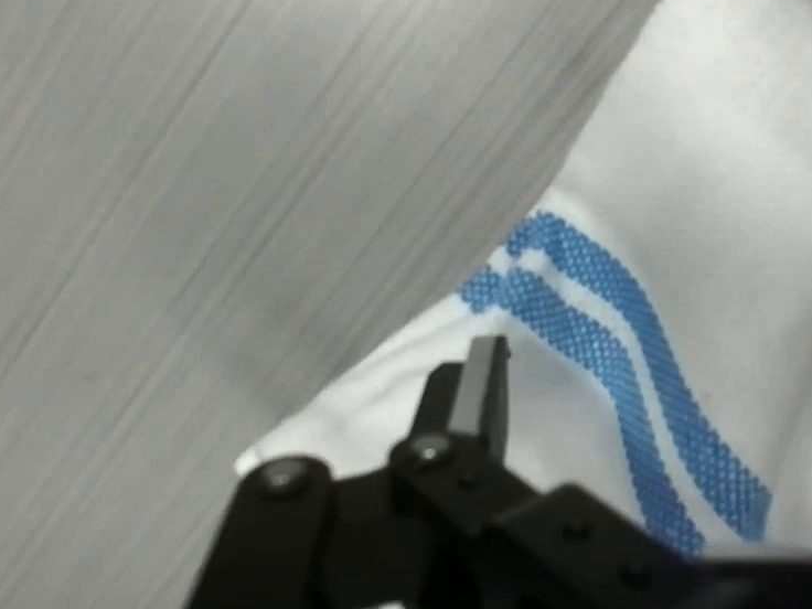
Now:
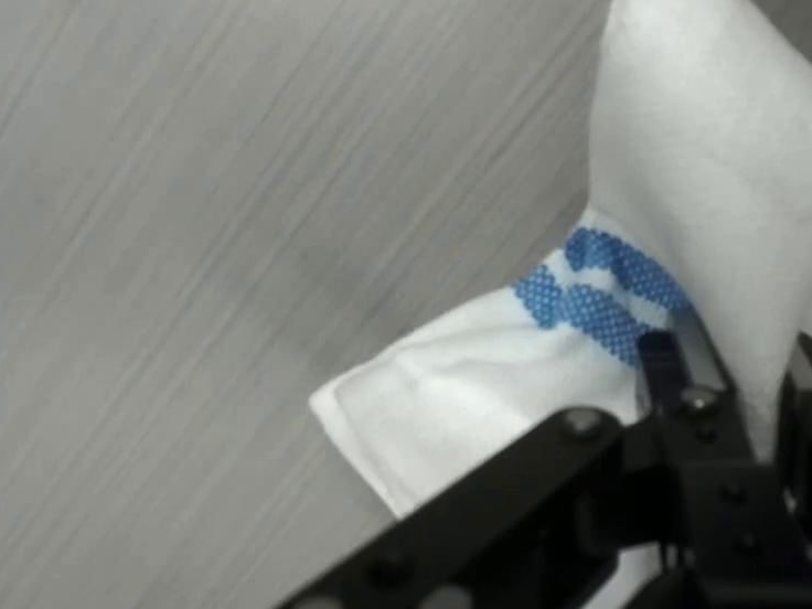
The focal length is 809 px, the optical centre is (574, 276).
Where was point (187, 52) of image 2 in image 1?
[252, 229]
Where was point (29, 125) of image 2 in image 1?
[82, 301]
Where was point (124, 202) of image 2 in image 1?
[178, 383]
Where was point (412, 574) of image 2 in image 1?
on the gripper
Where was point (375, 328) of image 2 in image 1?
hidden
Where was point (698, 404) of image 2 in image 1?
on the gripper
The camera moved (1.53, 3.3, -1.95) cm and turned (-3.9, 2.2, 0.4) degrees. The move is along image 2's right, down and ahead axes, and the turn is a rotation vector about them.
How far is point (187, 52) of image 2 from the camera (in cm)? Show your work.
Same point in image 1: (252, 229)
Lens distortion: small
Without the rotation = (252, 229) rotated by (3.9, -2.2, -0.4) degrees = (213, 175)
Shift in y = 175 - 52 = 123 px
Pixels from centre = 175 - 276 = -101 px
Depth = (focal length * move down - pixels from centre * move ahead) / shift = (809 * 3.3 - (-101) * (-1.95)) / 123 = (2669.7 - 196.95) / 123 = 2472.75 / 123 = 20.1 cm
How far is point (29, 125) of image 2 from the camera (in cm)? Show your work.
Same point in image 1: (82, 301)
Lens distortion: small
Without the rotation = (82, 301) rotated by (3.9, -2.2, -0.4) degrees = (38, 249)
Shift in y = 249 - 125 = 124 px
Pixels from centre = 249 - 276 = -27 px
Depth = (focal length * move down - pixels from centre * move ahead) / shift = (809 * 3.3 - (-27) * (-1.95)) / 124 = (2669.7 - 52.65) / 124 = 2617.05 / 124 = 21.1 cm
